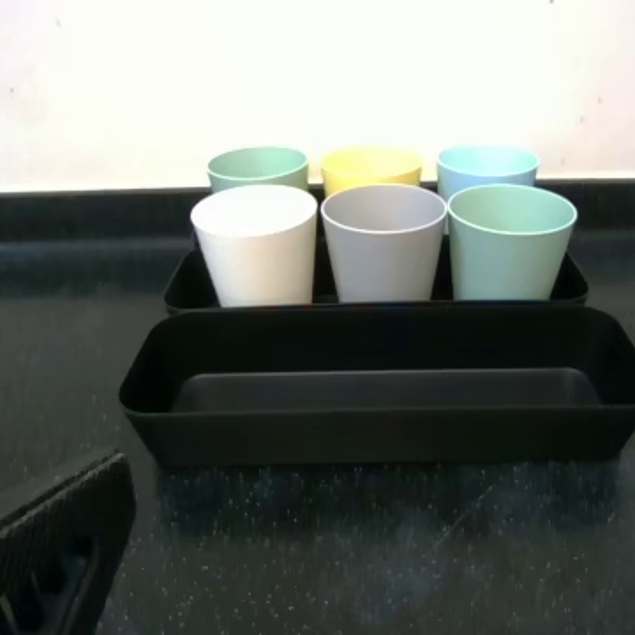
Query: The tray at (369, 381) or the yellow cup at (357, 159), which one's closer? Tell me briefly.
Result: The closer one is the tray.
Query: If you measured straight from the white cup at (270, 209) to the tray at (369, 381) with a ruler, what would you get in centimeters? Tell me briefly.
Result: About 12.4 centimetres apart.
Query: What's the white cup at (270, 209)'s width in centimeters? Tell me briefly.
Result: Around 6.5 centimetres across.
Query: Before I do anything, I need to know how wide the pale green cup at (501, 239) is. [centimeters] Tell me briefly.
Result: I'd estimate 6.7 centimetres.
